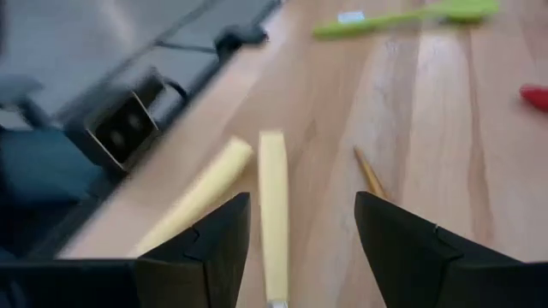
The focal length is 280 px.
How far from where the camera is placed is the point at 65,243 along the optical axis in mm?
176

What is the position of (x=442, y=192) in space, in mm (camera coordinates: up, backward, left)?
(-23, -170, -102)

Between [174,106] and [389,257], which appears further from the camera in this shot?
[174,106]

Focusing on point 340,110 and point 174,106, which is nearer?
point 340,110

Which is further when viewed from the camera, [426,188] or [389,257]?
[426,188]

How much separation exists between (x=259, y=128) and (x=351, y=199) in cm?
9.4

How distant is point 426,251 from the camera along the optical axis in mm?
64

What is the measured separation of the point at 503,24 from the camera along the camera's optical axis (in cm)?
28.9

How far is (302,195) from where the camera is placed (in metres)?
0.180

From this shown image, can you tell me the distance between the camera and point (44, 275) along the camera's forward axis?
35mm

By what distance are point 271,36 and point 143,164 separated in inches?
8.39

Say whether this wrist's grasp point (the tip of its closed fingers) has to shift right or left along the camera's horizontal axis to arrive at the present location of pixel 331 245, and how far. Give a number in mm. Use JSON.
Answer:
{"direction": "right", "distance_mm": 21}

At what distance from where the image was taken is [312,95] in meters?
0.247

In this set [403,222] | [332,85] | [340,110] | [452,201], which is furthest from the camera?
[332,85]

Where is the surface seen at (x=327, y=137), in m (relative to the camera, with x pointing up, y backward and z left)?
(0.014, -0.212, -0.039)

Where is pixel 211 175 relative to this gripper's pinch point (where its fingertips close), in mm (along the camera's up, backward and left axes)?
(5, -76, 53)

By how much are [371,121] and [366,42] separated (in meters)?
0.128

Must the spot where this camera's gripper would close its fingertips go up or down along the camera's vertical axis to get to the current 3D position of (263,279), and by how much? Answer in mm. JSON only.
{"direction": "down", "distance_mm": 48}

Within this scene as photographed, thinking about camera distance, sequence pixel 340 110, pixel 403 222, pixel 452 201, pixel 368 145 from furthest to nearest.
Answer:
pixel 340 110
pixel 368 145
pixel 452 201
pixel 403 222

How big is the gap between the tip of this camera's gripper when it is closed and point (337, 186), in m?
0.078

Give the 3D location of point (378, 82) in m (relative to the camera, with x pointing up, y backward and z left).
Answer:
(0.065, -0.248, -0.091)

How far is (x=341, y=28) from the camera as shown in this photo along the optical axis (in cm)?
31.0

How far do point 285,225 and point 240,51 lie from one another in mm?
226

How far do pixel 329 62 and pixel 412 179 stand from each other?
15.3 cm

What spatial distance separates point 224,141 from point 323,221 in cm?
10.1

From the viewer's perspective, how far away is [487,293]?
48mm

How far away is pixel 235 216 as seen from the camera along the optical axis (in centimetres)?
8.2
